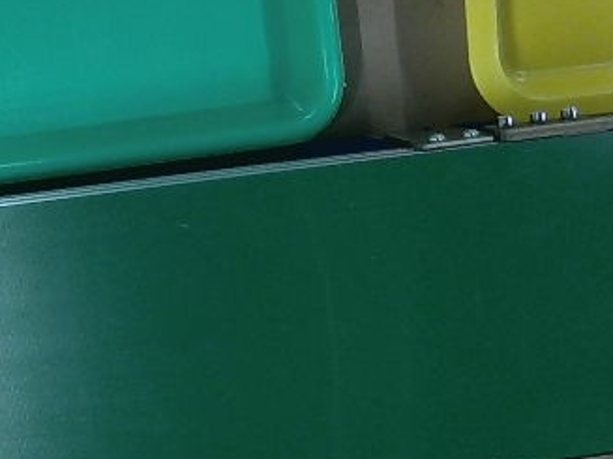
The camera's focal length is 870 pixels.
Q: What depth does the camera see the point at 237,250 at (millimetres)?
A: 377 millimetres.
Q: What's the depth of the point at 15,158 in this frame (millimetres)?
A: 407 millimetres.
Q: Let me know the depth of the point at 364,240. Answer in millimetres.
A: 382 millimetres.
